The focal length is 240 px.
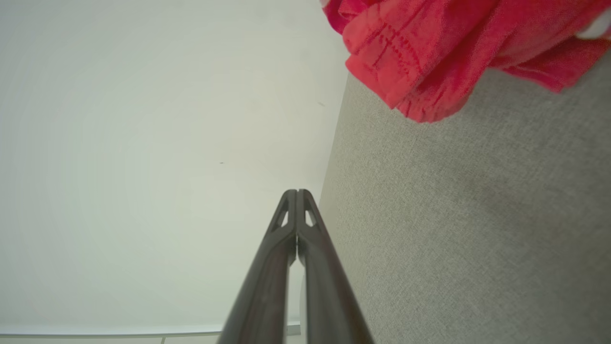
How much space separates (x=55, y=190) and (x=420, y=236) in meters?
0.827

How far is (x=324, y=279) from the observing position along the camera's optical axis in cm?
6.2

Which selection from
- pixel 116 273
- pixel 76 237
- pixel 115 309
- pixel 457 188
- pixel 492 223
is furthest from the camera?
pixel 115 309

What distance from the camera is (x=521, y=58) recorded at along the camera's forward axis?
0.279ft

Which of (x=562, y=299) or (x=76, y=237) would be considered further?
(x=76, y=237)

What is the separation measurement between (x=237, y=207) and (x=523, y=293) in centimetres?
65.5

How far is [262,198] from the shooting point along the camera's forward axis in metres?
0.685

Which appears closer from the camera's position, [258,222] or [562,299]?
[562,299]

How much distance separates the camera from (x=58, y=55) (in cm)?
43.0

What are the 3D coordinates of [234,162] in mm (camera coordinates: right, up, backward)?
(-184, 22, -612)

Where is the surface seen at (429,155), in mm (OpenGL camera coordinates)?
(94, 12, -176)

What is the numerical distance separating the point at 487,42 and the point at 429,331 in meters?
0.188

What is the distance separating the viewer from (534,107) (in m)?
0.109

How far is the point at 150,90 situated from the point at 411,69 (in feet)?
1.850

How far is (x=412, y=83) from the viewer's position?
9.2 centimetres

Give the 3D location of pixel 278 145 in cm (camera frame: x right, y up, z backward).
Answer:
(-6.7, 6.6, -60.2)

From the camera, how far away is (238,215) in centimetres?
70.4

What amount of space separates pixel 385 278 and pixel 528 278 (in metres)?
0.128

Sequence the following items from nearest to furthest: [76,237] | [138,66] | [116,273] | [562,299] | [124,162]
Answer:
[562,299] → [138,66] → [124,162] → [76,237] → [116,273]

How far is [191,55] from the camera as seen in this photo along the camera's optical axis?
47.1 cm

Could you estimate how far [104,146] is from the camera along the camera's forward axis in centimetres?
54.1

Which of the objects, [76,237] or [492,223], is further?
[76,237]

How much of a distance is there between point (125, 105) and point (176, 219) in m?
0.334
